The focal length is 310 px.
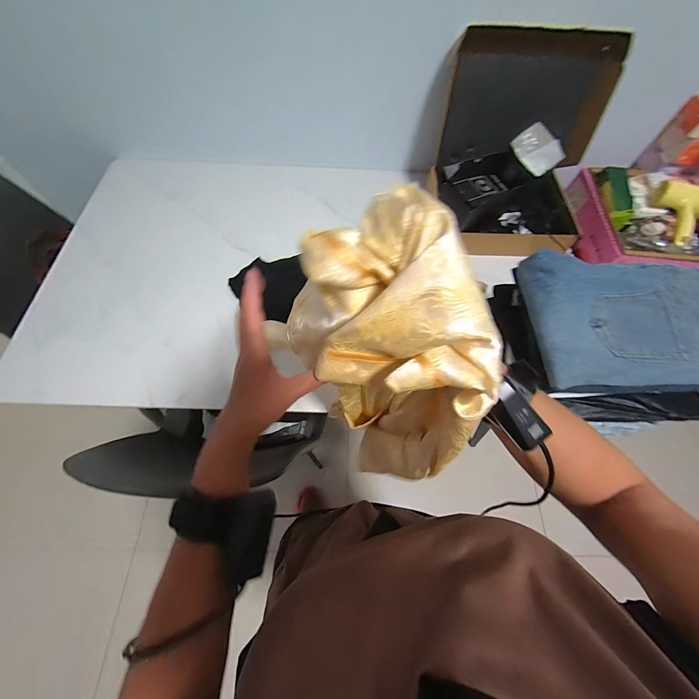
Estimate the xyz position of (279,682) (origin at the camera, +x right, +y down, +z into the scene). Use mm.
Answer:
(-43, 204, 187)

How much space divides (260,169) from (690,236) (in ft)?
3.714

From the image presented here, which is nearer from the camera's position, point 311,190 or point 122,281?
point 122,281

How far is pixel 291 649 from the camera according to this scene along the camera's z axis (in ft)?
0.672

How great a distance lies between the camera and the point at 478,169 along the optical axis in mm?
791

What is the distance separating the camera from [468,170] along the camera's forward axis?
0.806m

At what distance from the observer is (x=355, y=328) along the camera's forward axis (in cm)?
24.2

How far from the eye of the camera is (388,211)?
236mm

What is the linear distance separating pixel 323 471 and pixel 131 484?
26.72 inches

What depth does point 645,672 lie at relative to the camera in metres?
0.158

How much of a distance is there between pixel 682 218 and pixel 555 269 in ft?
1.745

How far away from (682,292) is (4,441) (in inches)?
92.75

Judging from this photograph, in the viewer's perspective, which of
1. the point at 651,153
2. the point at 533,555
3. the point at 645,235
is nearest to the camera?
the point at 533,555

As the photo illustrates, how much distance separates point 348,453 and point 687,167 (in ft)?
4.574

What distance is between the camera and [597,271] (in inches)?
19.48

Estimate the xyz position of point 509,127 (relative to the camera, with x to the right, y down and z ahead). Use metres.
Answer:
(0.419, -0.581, 0.799)

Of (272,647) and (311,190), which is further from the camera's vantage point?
(311,190)

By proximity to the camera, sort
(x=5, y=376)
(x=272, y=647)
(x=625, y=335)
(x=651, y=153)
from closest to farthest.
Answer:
(x=272, y=647) < (x=625, y=335) < (x=5, y=376) < (x=651, y=153)

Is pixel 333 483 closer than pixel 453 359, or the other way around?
pixel 453 359

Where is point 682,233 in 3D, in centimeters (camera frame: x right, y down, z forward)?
(76.9, -26.8, 70.6)

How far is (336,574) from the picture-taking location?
0.871 ft

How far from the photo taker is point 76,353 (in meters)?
0.669

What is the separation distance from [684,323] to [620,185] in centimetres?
53.9
